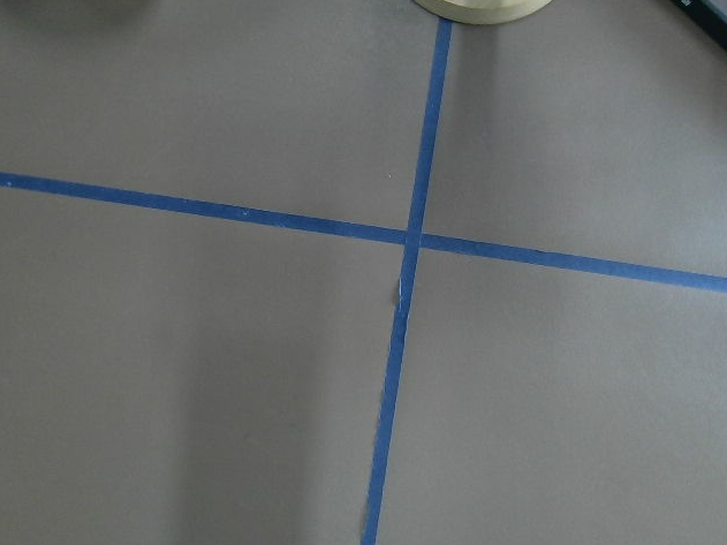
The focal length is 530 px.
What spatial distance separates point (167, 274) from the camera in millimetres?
369

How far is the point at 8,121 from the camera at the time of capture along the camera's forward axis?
376 millimetres

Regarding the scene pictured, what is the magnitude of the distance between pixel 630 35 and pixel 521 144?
4.34 inches

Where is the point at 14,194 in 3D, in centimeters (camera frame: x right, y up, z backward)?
(-24.6, 5.5, -37.3)

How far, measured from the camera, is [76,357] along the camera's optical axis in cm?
36.7

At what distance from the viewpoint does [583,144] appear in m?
0.37

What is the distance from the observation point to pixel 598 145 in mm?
370

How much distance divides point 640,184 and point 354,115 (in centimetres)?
20.4

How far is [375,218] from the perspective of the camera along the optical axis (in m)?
0.37

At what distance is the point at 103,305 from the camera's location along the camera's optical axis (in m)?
0.37

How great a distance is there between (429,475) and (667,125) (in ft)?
0.96

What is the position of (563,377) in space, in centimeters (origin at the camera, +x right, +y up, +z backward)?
(13.6, -7.1, -36.2)

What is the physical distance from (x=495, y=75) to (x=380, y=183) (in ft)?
0.36

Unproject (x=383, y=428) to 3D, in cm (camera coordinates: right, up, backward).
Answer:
(1.3, -10.6, -36.2)

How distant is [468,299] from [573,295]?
0.235 ft

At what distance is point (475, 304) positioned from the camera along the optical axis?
1.198 feet

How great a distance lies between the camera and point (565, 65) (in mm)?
372

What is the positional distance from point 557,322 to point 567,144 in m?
0.12
